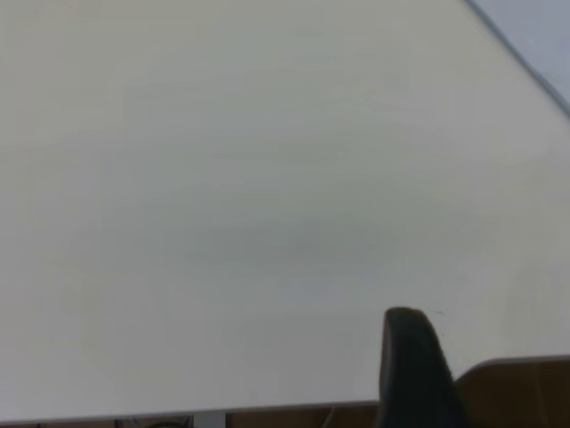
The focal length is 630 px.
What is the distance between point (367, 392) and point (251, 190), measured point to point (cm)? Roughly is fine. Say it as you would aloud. Nineteen centimetres
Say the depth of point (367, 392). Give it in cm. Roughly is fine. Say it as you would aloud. Forty-five centimetres
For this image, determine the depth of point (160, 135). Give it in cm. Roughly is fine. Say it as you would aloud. Fifty-six centimetres
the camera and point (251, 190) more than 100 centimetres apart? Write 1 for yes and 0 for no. 0
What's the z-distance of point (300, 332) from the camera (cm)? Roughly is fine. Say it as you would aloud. Forty-seven centimetres
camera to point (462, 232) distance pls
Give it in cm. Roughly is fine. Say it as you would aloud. Fifty centimetres
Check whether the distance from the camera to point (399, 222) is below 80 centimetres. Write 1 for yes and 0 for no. 1
